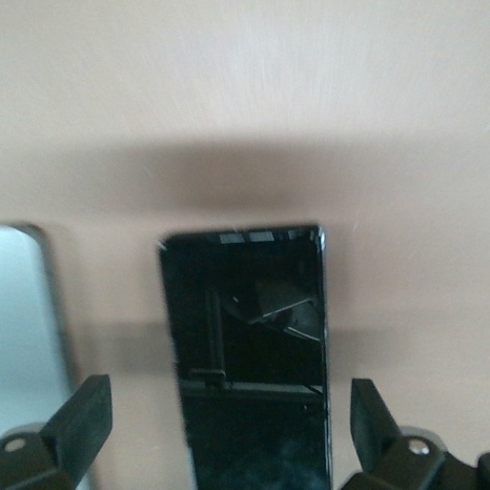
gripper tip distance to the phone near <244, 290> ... 3.9 centimeters.
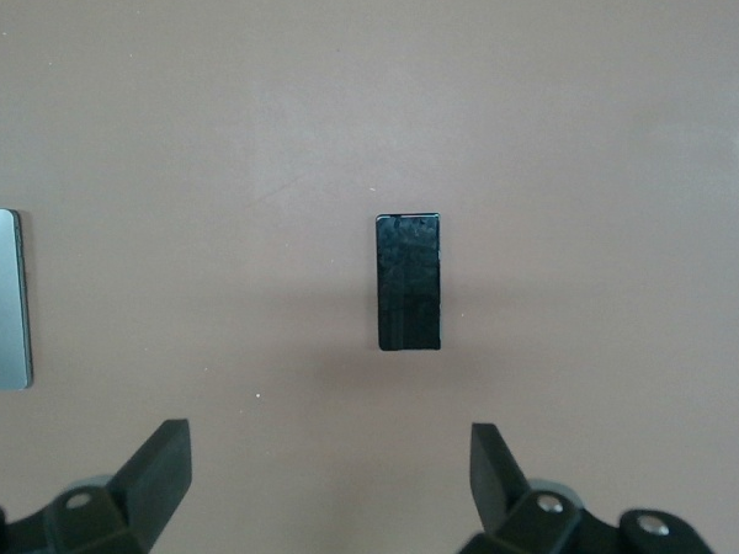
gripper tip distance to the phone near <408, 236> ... 38.4 centimeters.
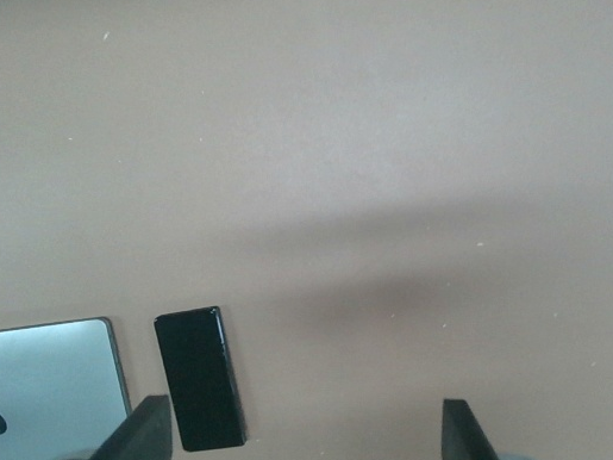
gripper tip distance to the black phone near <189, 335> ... 36.6 centimeters.
